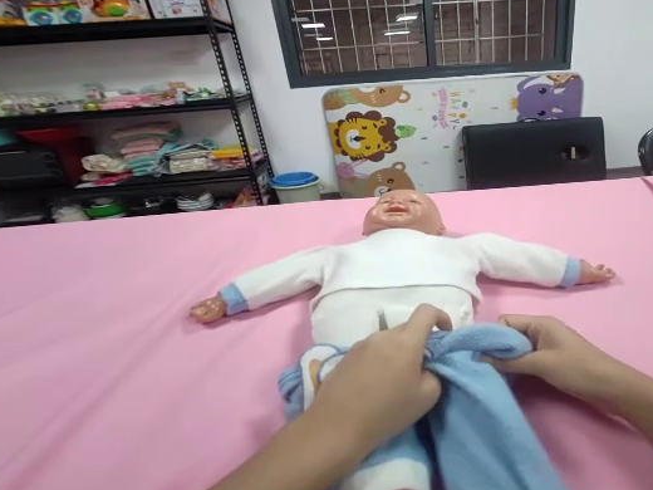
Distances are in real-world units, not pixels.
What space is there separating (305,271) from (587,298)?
1.092 feet

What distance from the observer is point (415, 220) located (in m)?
0.518

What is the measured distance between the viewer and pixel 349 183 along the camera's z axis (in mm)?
2388

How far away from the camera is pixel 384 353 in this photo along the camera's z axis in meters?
0.303

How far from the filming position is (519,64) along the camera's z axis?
6.856 feet

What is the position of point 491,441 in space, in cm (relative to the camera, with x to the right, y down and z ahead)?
(10.1, 15.1, 26.9)

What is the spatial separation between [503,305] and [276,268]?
0.894ft

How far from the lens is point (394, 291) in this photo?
0.415 m

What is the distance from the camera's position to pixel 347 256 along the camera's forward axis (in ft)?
1.653

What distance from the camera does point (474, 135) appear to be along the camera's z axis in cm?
216.1

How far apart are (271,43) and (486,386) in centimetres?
230.1

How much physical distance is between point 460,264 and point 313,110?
1981 millimetres

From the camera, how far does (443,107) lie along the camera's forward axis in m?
2.090

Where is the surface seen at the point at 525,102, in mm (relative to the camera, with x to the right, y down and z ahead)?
(1190, -1112, 2069)

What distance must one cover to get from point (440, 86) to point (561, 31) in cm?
86.8

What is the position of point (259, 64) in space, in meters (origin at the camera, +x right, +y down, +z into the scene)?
(-0.372, -1.275, 2.016)

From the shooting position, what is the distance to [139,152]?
2.440m
